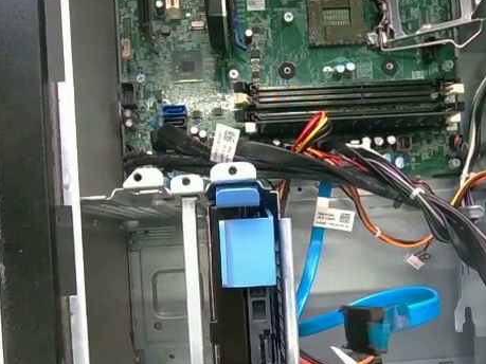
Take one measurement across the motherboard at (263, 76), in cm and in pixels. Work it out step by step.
Real size ≈ 24.3 cm
Endpoints: (120, 76), (455, 76)
Apparent size = 455 − 120 = 335 px
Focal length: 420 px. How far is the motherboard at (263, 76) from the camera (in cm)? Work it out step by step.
Depth = focal length × real size ÷ apparent size = 420 × 24.3 ÷ 335 = 30.5 cm
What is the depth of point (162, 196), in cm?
17.0
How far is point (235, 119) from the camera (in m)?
0.29
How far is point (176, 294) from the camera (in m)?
0.31
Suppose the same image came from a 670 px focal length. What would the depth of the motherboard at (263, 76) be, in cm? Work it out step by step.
Depth = focal length × real size ÷ apparent size = 670 × 24.3 ÷ 335 = 48.6 cm
